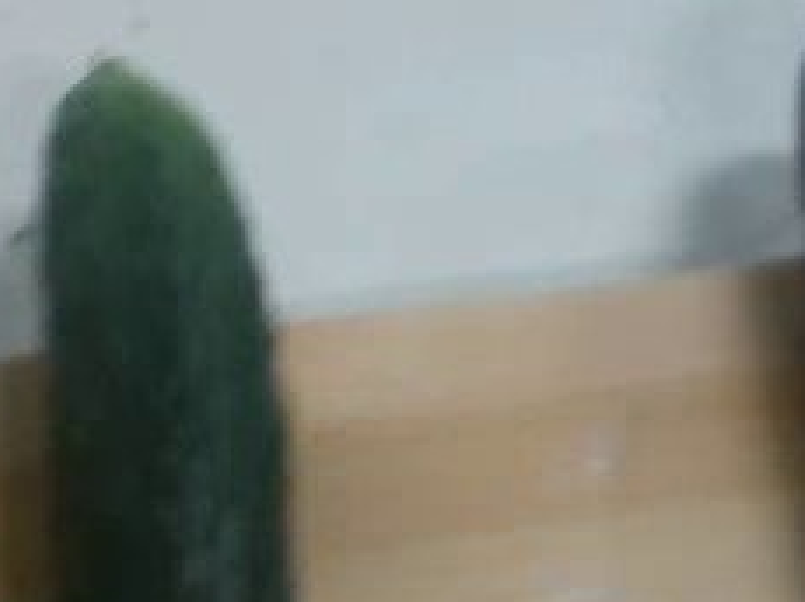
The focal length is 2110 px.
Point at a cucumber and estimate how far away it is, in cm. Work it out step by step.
Position in the image: (169, 495)
Edge pixels: (58, 593), (289, 590)
Span in pixels = √((289 - 58)² + (593 - 590)²) = 231 px
Physical span ≈ 3.4 cm
Distance from the camera = focal length · physical span / span in pixels = 2110 · 3.4 / 231 = 31.1 cm
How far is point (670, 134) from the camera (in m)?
0.391
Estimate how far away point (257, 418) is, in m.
0.315
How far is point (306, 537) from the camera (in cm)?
35.1
